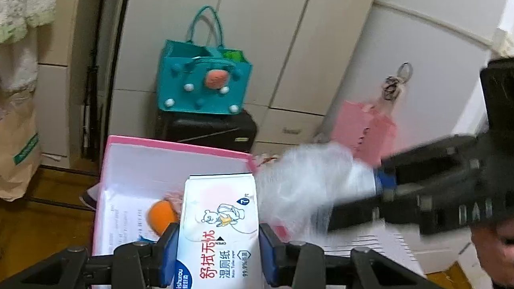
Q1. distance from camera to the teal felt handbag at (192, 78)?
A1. 36.2 inches

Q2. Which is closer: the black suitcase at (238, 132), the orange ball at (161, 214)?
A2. the orange ball

